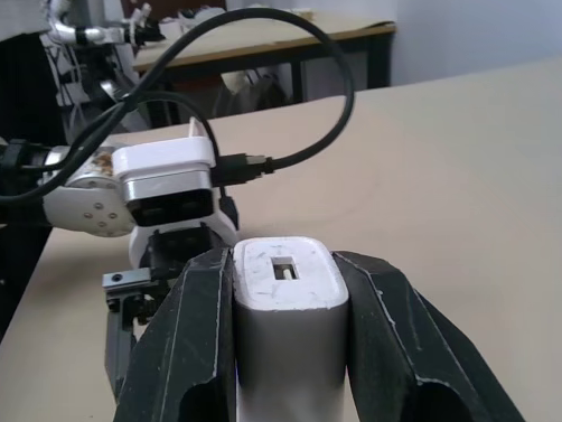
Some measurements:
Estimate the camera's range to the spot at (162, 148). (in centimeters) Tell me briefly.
From the viewpoint of this photo, the spot at (162, 148) is 20.9 cm away.

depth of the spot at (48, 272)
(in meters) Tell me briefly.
Relative to the camera, the spot at (48, 272) sits at a depth of 0.351 m.

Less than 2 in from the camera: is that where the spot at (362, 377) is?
no

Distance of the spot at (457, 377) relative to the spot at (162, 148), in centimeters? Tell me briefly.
A string stretched from the spot at (162, 148) to the spot at (457, 377) would measure 17.6 cm.

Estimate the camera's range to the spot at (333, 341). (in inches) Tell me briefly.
Looking through the camera, the spot at (333, 341) is about 3.2 in away.

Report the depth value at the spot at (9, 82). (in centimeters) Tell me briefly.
The z-distance from the camera to the spot at (9, 82) is 85.3 cm.

